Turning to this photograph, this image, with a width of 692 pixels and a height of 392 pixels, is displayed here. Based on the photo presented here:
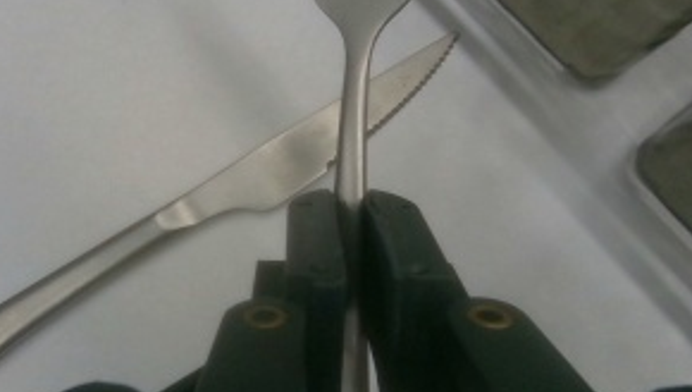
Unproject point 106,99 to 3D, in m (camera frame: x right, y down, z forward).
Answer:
(-0.087, -0.035, 0.182)

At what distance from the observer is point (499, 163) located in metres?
0.188

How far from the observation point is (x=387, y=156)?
0.608 feet

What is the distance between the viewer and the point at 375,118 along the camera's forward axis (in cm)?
18.7

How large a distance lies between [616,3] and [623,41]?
14 mm

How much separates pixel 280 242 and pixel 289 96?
53mm

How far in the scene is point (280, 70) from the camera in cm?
18.9

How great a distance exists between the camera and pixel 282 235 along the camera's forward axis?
17.7 cm

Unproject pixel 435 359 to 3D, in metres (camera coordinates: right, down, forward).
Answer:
(0.012, 0.022, 0.072)

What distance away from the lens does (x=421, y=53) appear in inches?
7.62

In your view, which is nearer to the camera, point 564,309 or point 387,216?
point 387,216

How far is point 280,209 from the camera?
0.179 meters

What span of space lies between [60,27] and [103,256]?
0.296ft

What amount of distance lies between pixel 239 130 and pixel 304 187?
0.103 feet

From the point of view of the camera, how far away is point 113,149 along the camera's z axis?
17.8cm

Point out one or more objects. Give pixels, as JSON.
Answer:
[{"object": "fork", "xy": [351, 135]}]

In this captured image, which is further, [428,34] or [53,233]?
[428,34]
